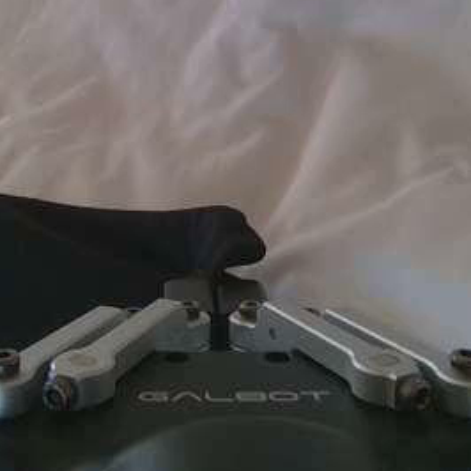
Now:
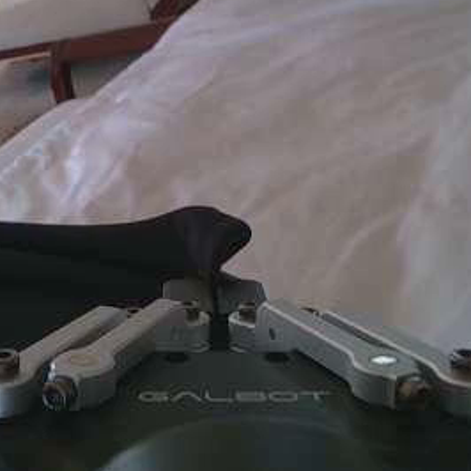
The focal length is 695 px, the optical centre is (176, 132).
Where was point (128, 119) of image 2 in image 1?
out of view
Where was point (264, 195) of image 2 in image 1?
out of view
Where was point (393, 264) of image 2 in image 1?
out of view
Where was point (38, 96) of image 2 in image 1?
out of view
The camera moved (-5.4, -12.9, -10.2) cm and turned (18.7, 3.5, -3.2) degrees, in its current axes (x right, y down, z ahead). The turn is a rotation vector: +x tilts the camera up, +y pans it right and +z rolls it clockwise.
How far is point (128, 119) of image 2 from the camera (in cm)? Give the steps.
Match in image 1: out of view, so can't triangulate
Depth by eye ≈ 104.1 cm
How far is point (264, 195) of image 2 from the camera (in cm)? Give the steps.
Match in image 1: out of view, so can't triangulate
Depth by eye ≈ 70.3 cm
